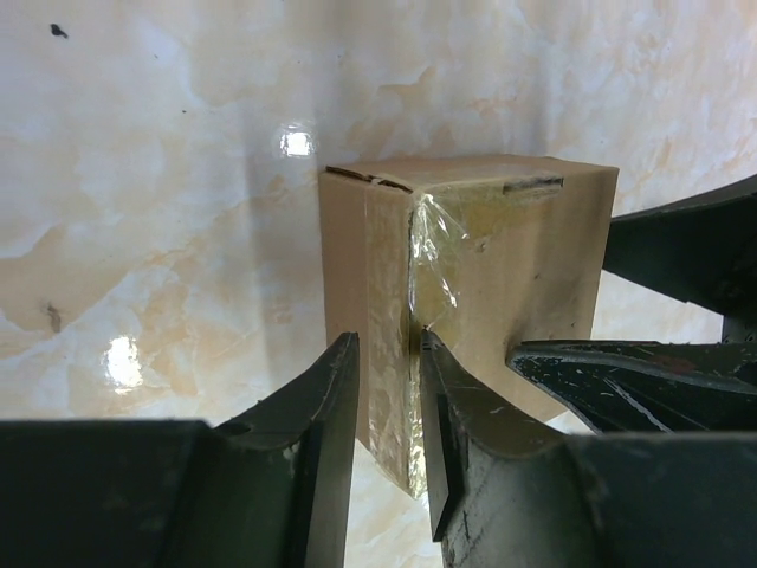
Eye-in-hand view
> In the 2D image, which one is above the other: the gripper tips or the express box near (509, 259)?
The express box near (509, 259) appears above the gripper tips in the 2D image.
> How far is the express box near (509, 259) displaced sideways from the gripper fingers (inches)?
1.7 inches right, more or less.
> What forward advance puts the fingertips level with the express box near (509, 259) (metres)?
About 0.029 metres, forward only.
